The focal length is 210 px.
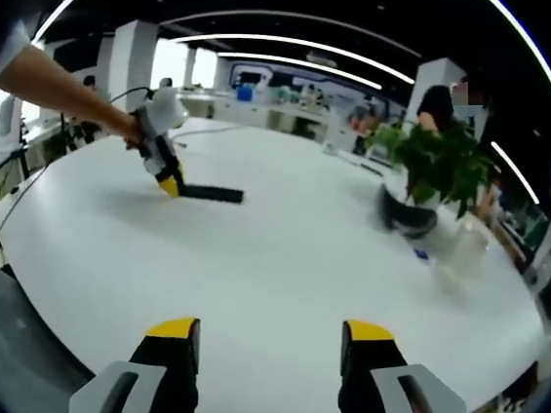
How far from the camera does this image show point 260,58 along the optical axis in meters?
4.171

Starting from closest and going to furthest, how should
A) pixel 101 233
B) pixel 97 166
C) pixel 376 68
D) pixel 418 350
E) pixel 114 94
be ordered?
pixel 418 350 < pixel 101 233 < pixel 97 166 < pixel 114 94 < pixel 376 68

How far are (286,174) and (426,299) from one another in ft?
1.532

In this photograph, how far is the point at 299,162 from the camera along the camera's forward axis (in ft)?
2.311

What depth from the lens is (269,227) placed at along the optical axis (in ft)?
1.182

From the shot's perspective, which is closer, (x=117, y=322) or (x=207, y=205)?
(x=117, y=322)

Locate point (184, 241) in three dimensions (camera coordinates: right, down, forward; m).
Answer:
(-0.137, 0.051, 0.288)

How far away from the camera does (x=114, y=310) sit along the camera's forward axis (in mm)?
162

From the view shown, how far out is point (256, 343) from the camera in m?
0.183

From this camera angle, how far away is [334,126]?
96.95 inches

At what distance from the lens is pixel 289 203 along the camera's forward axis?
0.446 meters

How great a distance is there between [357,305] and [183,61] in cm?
551.1

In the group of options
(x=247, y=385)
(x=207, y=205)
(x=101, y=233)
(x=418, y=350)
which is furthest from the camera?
(x=207, y=205)

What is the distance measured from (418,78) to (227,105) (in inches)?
126.66

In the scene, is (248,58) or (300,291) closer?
(300,291)

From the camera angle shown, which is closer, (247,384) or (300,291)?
(247,384)

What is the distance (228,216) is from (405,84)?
17.214ft

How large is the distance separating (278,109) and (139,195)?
2564 mm

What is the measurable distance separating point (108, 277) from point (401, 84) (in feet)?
18.052

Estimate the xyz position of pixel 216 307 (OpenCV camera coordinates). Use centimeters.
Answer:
(-6.7, 11.6, 21.1)

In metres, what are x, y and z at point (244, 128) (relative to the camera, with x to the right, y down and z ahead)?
(-0.162, -0.419, 1.031)

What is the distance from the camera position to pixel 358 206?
51.3 centimetres

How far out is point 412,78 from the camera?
3.221 meters
